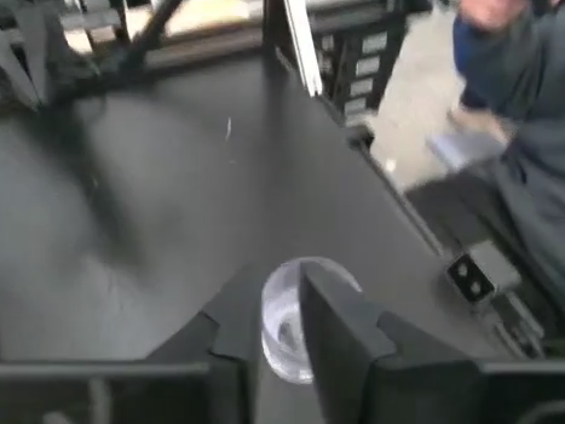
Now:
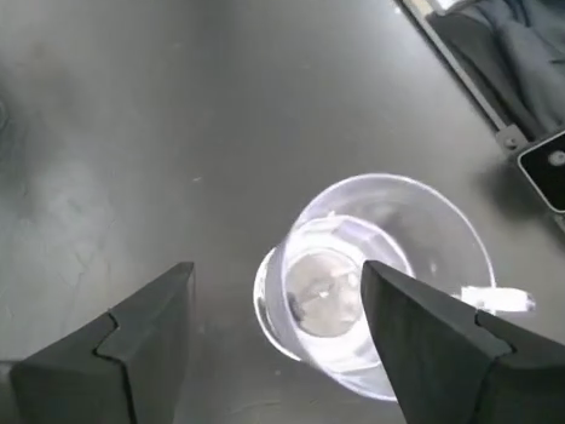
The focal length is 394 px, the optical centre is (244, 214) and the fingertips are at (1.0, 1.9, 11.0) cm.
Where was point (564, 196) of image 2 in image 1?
[471, 295]
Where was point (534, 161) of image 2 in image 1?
[452, 273]
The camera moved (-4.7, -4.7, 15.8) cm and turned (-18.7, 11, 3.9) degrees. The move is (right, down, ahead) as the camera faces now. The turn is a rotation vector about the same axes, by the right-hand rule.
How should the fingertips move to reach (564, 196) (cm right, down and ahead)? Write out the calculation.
In image 1: (471, 295)
Lens distortion: small
Corrected for the turn = (471, 295) rotated by (18.7, -11, -3.9) degrees = (378, 152)
Parallax in x = 378 − 564 = -186 px
Pixels from centre = 378 − 244 = 134 px
Depth = (focal length × move right − pixels from centre × move ahead) ÷ parallax = (394 × (-4.7) − 134 × 15.8) ÷ (-186) = (-1851.8 − 2117.2) ÷ (-186) = -3969 ÷ (-186) = 21.3 cm
Right of the camera ≈ 17.5 cm
Down from the camera ≈ -0.9 cm
From the fingertips = (right, down, depth) − fingertips = (17.5, -0.9, 21.3) − (1.0, 1.9, 11.0) = (16.5, -2.8, 10.3) cm
Between the fingers? no
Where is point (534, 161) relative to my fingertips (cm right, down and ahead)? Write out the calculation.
In image 1: (452, 273)
Lens distortion: small
Corrected for the turn = (452, 273) rotated by (18.7, -11, -3.9) degrees = (363, 132)
Parallax in x = 363 − 534 = -171 px
Pixels from centre = 363 − 244 = 119 px
Depth = (focal length × move right − pixels from centre × move ahead) ÷ parallax = (394 × (-4.7) − 119 × 15.8) ÷ (-171) = (-1851.8 − 1880.2) ÷ (-171) = -3732 ÷ (-171) = 21.8 cm
Right of the camera ≈ 16.2 cm
Down from the camera ≈ -2.9 cm
From the fingertips = (right, down, depth) − fingertips = (16.2, -2.9, 21.8) − (1.0, 1.9, 11.0) = (15.2, -4.8, 10.8) cm
Between the fingers? no
